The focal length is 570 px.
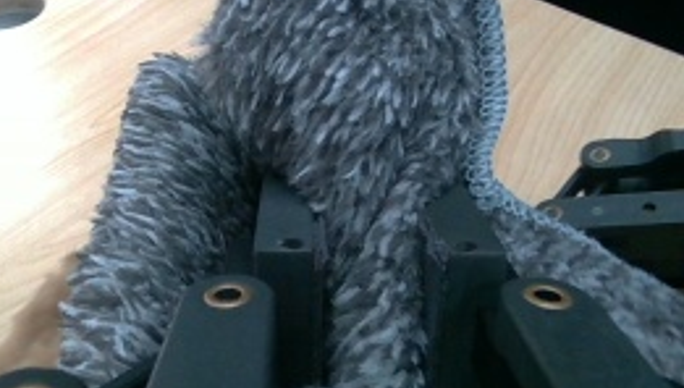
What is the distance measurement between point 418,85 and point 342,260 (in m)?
0.033

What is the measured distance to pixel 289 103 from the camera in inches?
3.87

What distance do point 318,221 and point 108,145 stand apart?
0.225 m

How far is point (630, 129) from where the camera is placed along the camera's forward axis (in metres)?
0.319

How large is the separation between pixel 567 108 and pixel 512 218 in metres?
0.242

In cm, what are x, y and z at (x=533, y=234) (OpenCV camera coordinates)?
(3.7, 0.8, 11.2)

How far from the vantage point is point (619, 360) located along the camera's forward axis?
0.066 metres

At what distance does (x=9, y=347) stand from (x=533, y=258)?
0.658 ft

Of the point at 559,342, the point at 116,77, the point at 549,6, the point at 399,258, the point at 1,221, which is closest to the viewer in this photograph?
the point at 559,342

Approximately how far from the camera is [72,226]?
25.0 centimetres

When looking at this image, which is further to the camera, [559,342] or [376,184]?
[376,184]

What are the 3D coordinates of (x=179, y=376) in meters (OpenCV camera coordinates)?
(-0.018, 0.020, 0.061)

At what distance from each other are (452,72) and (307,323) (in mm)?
51

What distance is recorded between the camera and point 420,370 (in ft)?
0.286

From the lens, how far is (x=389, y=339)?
0.284 ft

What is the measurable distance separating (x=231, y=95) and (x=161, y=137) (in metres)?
0.022

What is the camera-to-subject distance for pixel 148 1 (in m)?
0.378

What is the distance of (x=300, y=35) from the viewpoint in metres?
0.097

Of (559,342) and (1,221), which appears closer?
(559,342)

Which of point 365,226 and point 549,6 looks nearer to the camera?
point 365,226

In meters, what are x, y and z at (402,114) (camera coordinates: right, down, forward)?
(0.010, -0.013, 0.098)

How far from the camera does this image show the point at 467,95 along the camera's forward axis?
0.105 metres

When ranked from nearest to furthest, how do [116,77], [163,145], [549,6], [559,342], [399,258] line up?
[559,342]
[399,258]
[163,145]
[116,77]
[549,6]
